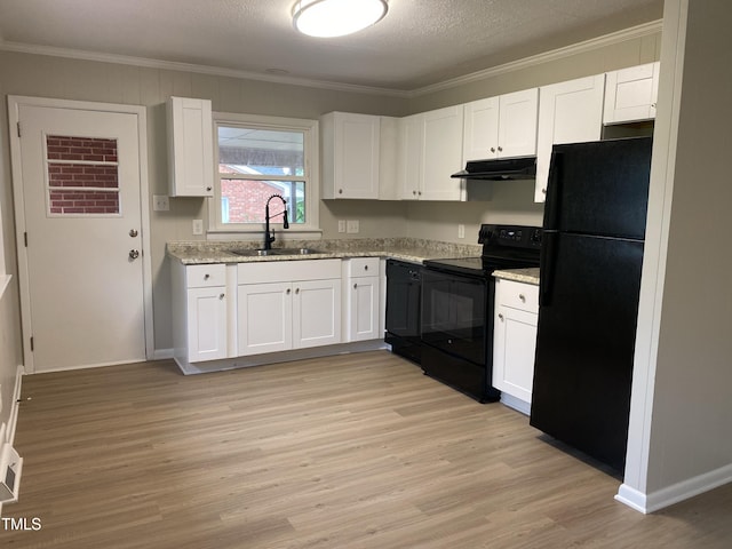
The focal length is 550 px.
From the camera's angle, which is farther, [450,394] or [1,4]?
[450,394]

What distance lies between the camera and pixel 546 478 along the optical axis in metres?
2.60

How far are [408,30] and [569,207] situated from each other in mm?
1507

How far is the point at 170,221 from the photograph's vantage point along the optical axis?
172 inches

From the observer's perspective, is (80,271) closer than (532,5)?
No

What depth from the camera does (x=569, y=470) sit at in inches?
106

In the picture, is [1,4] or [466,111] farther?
[466,111]

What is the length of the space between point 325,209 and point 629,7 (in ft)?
9.35

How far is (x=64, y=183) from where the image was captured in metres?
4.00

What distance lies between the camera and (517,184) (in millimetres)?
4117

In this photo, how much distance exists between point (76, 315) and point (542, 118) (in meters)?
3.59

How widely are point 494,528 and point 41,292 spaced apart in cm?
350

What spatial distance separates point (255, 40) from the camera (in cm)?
359

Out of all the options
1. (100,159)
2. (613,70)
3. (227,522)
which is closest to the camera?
(227,522)

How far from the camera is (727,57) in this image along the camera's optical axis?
226 centimetres

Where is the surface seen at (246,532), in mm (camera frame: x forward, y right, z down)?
(2145, -464, 1002)

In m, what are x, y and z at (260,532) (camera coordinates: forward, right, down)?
(2.14, -0.41, 1.00)

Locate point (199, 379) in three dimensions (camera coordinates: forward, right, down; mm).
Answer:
(3994, -1204, 757)

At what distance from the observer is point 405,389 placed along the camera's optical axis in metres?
3.82

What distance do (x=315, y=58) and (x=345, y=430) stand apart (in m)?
2.64

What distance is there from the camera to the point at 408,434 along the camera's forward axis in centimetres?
308

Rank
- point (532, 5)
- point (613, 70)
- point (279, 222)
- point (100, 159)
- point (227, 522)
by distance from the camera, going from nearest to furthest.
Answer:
1. point (227, 522)
2. point (532, 5)
3. point (613, 70)
4. point (100, 159)
5. point (279, 222)

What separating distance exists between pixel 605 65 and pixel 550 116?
18.8 inches
